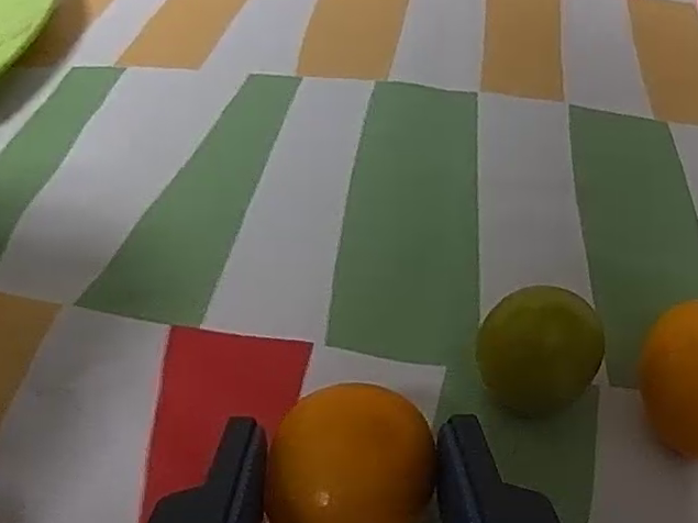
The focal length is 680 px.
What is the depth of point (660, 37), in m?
0.266
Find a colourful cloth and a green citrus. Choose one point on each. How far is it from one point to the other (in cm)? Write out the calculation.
Colourful cloth: pixel (452, 158), depth: about 20.9 cm
Green citrus: pixel (540, 351), depth: about 13.7 cm
Gap across the image: about 5.1 cm
Depth gap = 20.9 - 13.7 = 7.2 cm
Distance = sqrt(gap across the image^2 + depth gap^2) = sqrt(5.1^2 + 7.2^2) = 8.8 cm
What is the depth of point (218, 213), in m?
0.195
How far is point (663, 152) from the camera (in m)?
0.212
